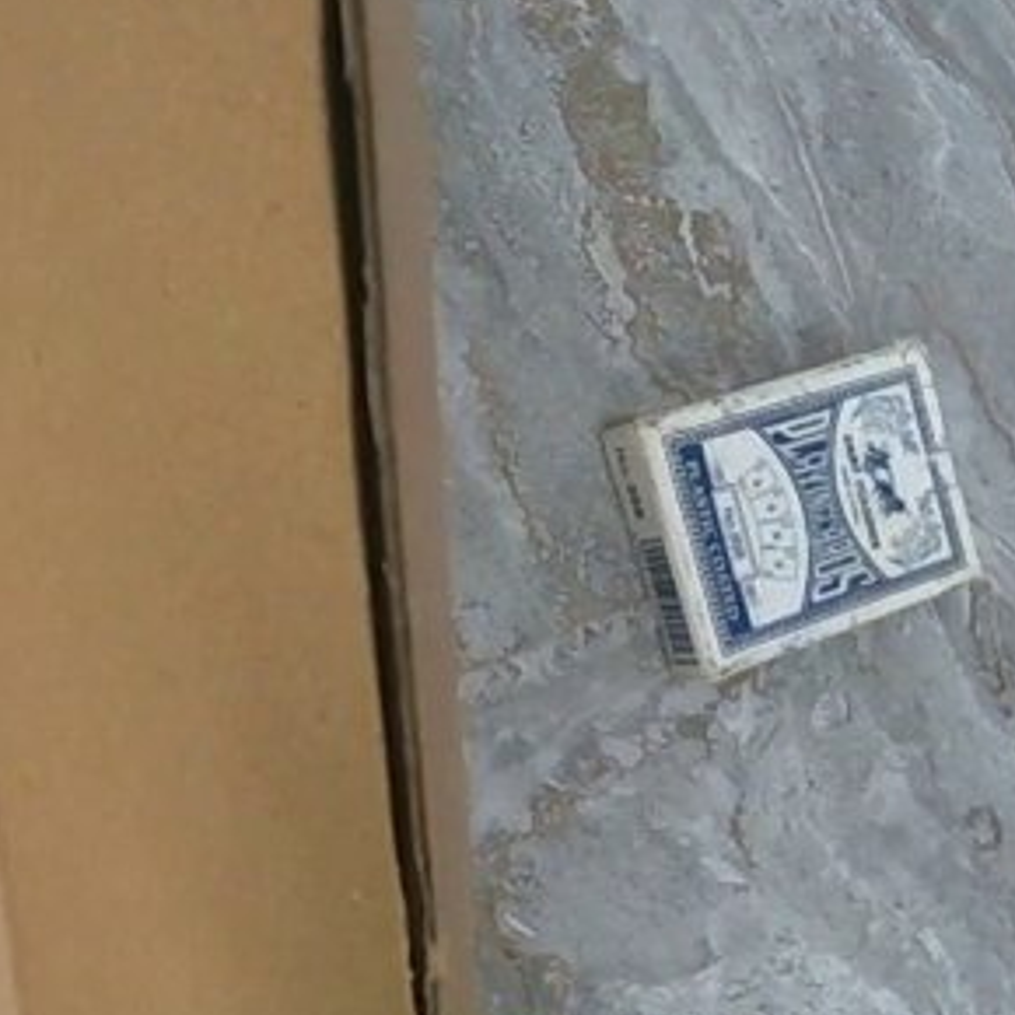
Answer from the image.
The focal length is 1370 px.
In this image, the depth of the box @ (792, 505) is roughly 340 mm.
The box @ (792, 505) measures 65 mm across.
